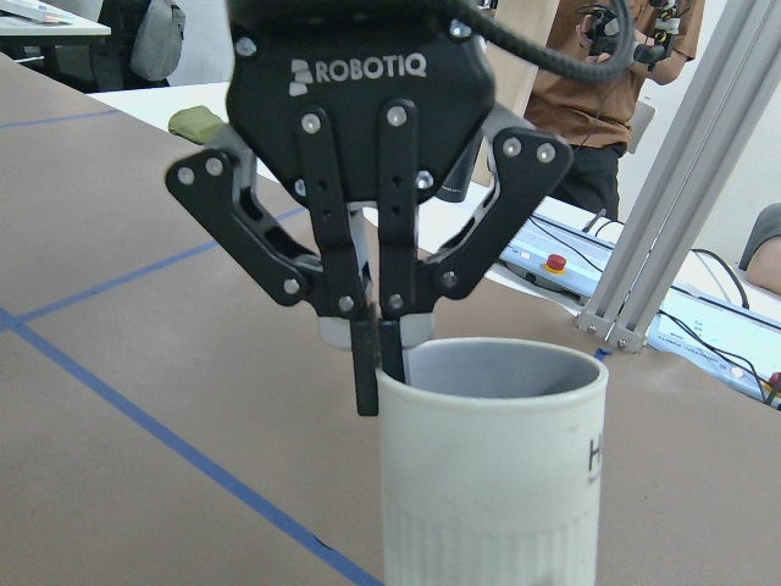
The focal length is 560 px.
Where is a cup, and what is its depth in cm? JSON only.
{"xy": [492, 432], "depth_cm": 14.7}
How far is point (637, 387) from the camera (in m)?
0.536
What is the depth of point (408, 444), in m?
0.156
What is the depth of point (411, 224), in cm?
17.1
